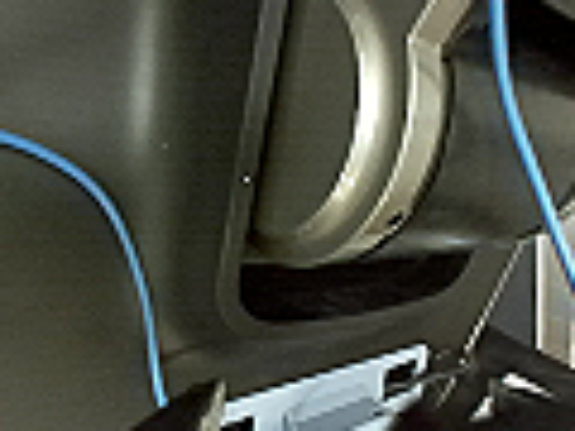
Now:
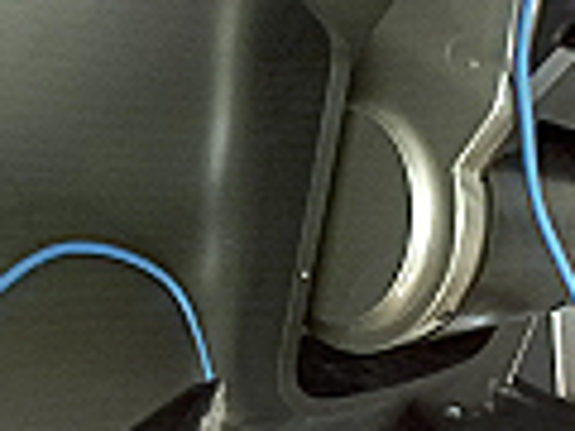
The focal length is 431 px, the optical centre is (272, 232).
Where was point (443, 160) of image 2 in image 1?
[398, 25]
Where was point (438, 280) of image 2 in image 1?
[385, 175]
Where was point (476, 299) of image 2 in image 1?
[433, 206]
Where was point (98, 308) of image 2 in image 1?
[1, 206]
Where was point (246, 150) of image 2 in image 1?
[180, 33]
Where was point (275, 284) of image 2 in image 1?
[213, 190]
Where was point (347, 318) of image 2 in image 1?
[291, 225]
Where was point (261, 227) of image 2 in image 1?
[198, 124]
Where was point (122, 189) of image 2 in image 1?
[25, 67]
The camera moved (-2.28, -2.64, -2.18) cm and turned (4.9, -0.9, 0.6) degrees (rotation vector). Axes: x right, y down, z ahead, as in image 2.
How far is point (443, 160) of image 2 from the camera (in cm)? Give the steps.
Match in image 1: (398, 25)
Lens distortion: small
Without the rotation = (398, 25) rotated by (-4.9, 0.9, -0.6) degrees = (399, 67)
Disparity in y = 67 - 160 = -93 px
Pixels from centre = 67 - 232 = -165 px
Depth = (focal length × move down - pixels from centre × move ahead) / disparity = (431 × (-2.64) - (-165) × (-2.18)) / (-93) = (-1137.84 - 359.7) / (-93) = -1497.54 / (-93) = 16.1 cm
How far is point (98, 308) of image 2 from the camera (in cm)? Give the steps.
Match in image 1: (1, 206)
Lens distortion: small
Without the rotation = (1, 206) rotated by (-4.9, 0.9, -0.6) degrees = (11, 246)
Disparity in x = 11 - 98 = -87 px
Pixels from centre = 11 - 272 = -261 px
Depth = (focal length × move right - pixels from centre × move ahead) / disparity = (431 × (-2.28) - (-261) × (-2.18)) / (-87) = (-982.68 - 568.98) / (-87) = -1551.66 / (-87) = 17.8 cm
